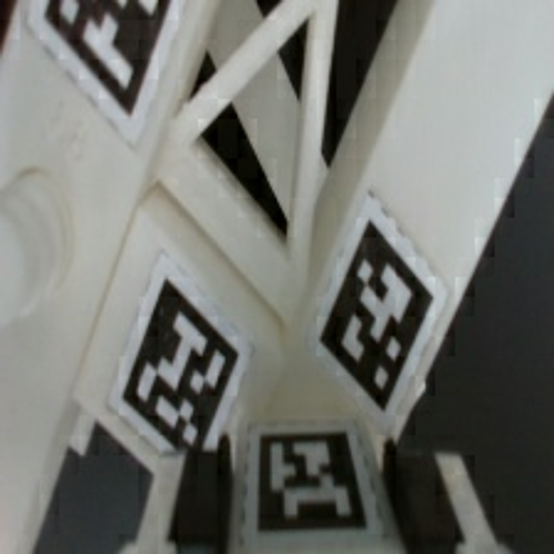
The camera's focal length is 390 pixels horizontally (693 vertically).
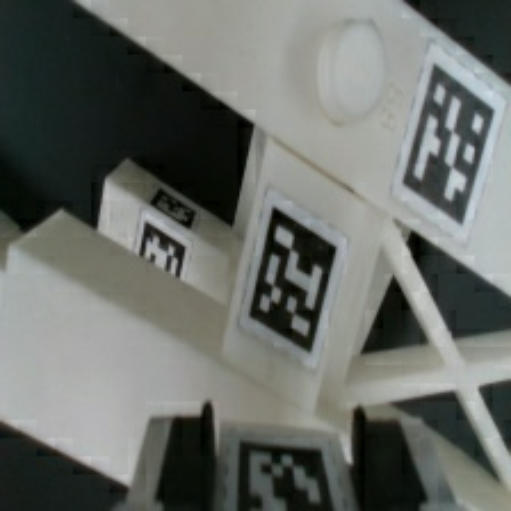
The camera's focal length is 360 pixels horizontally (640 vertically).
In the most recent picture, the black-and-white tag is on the right.
